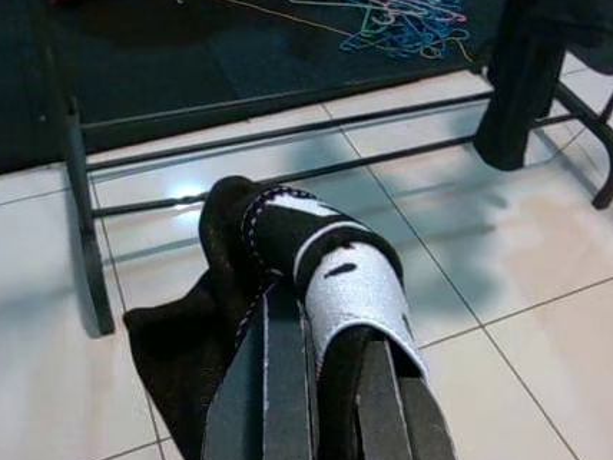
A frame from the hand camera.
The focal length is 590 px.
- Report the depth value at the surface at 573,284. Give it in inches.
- Around 42.9 inches.
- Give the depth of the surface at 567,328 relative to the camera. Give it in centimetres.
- I'd estimate 102.5 centimetres.
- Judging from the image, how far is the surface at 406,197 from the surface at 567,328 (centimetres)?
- roughly 37.9 centimetres
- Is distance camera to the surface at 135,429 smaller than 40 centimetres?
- No
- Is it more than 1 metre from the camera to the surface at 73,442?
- No
